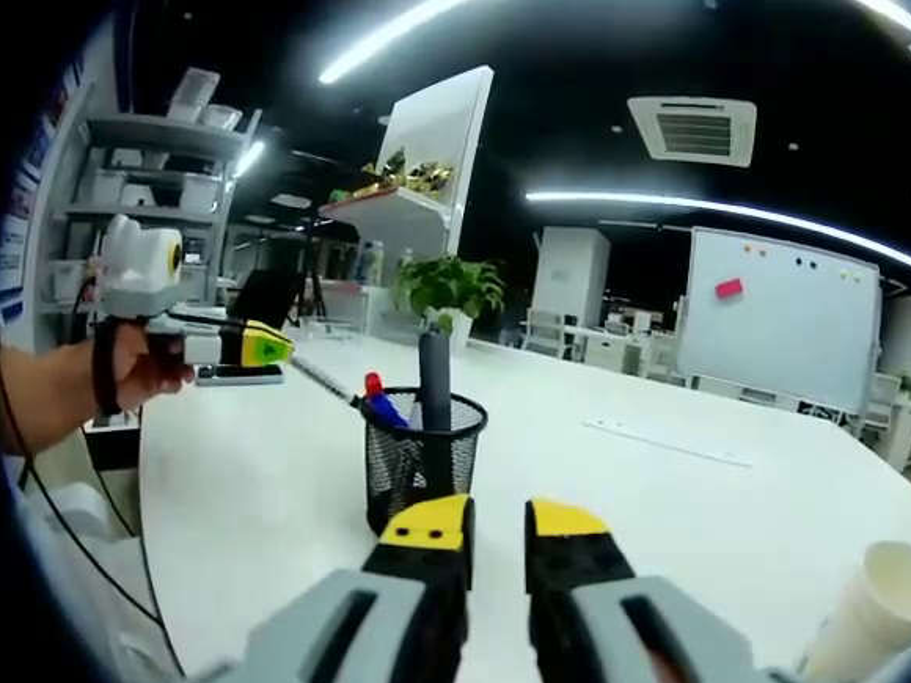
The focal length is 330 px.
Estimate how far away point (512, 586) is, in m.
0.171
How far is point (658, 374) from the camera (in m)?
2.884
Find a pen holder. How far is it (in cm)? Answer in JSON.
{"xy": [417, 465], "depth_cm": 18.4}
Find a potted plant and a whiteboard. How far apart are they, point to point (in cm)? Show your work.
Potted plant: at (448, 291), depth ≈ 95.6 cm
Whiteboard: at (773, 332), depth ≈ 93.6 cm
Difference in the image plane ≈ 117.7 cm
Depth difference = 95.6 − 93.6 = 2.0 cm
Straight-line distance = √(difference in the image plane² + depth difference²) = √(117.7² + 2.0²) = 117.7 cm
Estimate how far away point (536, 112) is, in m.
2.431
